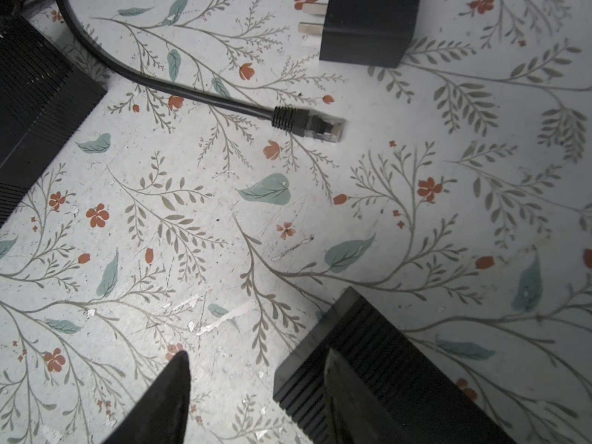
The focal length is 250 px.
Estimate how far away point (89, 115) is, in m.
0.19
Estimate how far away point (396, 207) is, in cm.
15.1
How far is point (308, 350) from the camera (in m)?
0.13
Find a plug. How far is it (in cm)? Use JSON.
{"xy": [367, 32], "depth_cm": 13.9}
